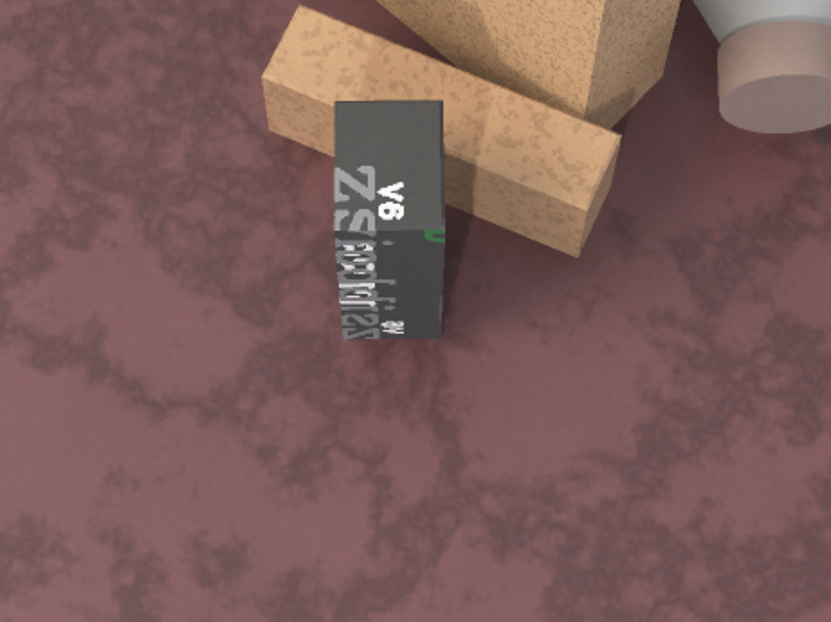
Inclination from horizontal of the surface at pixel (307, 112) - 90 deg
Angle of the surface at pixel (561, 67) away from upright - 0 deg
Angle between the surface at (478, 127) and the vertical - 90 deg
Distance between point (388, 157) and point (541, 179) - 5.1 cm
